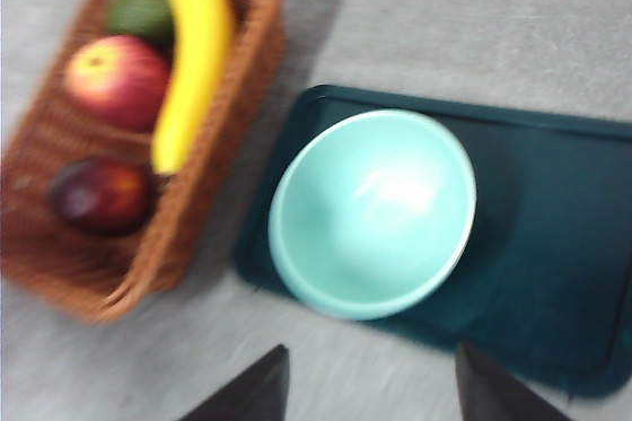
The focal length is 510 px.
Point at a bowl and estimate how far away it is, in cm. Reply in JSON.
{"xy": [374, 211], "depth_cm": 34.3}
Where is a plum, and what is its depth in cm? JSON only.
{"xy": [102, 194], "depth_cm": 35.6}
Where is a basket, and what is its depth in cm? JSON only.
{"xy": [169, 246], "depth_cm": 33.4}
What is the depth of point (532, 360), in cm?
28.6
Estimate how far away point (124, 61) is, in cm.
37.6
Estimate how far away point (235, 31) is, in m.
0.39
